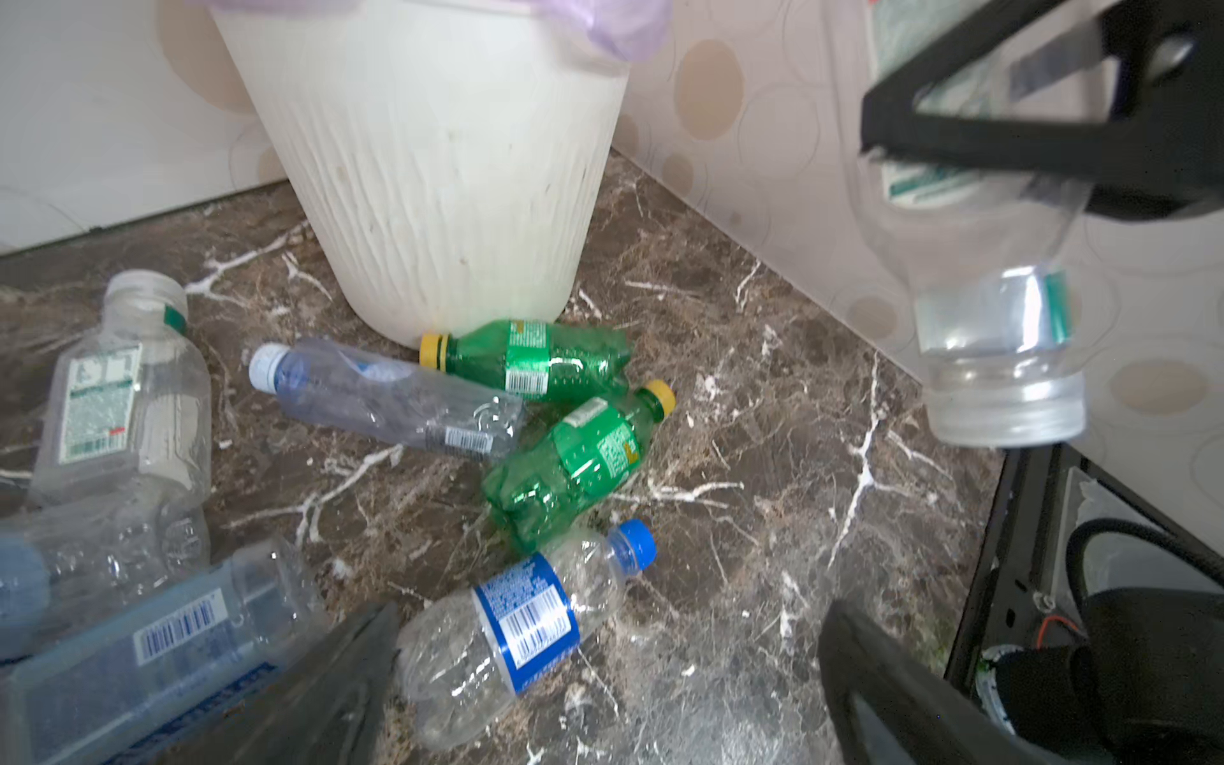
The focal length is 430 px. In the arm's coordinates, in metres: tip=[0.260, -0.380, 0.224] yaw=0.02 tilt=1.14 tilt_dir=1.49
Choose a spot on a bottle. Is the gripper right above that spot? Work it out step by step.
Bottle: at (486, 641)
Going straight down, the gripper lands at: (532, 699)
Offset right in the picture ≈ -0.030 m
Offset up in the picture ≈ 0.020 m
Picture right, in the arm's axes = (cos(yaw), sin(yaw)) = (cos(0.02), sin(0.02)) = (1.000, 0.020)
Picture up, in the arm's axes = (-sin(yaw), cos(yaw)) = (-0.020, 1.000)
Move = offset right × picture right + offset up × picture up = -0.030 × (1.000, 0.020) + 0.020 × (-0.020, 1.000) = (-0.030, 0.019) m
New position = tip + move = (0.260, -0.380) + (-0.030, 0.019) = (0.230, -0.361) m
Distance to move = √((-0.030)² + 0.019²) = 0.036 m
Lined up (within 0.02 m)? 0.036 ≥ 0.02, so no
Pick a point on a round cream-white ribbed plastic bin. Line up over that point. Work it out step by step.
Round cream-white ribbed plastic bin: at (440, 113)
Going straight down, the gripper lands at: (532, 699)
Offset right in the picture ≈ -0.080 m
Offset up in the picture ≈ 0.210 m
Picture right, in the arm's axes = (cos(yaw), sin(yaw)) = (cos(0.02), sin(0.02)) = (1.000, 0.020)
Picture up, in the arm's axes = (-sin(yaw), cos(yaw)) = (-0.020, 1.000)
Move = offset right × picture right + offset up × picture up = -0.080 × (1.000, 0.020) + 0.210 × (-0.020, 1.000) = (-0.084, 0.208) m
New position = tip + move = (0.260, -0.380) + (-0.084, 0.208) = (0.176, -0.172) m
Distance to move = √((-0.084)² + 0.208²) = 0.224 m
Lined up before moving (within 0.02 m)? 0.224 ≥ 0.02, so no
